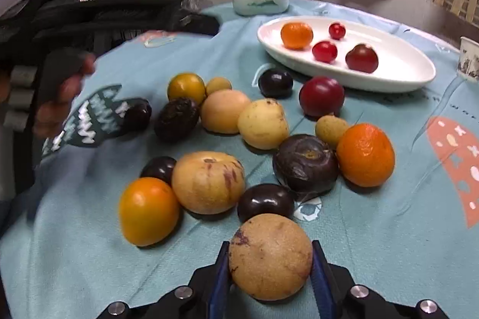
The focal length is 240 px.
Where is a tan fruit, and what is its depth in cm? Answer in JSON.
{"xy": [208, 182], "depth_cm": 12.4}
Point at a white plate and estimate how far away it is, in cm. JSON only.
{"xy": [404, 69], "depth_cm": 27.5}
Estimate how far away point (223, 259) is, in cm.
10.2
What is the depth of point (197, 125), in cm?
19.9
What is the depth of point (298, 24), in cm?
26.6
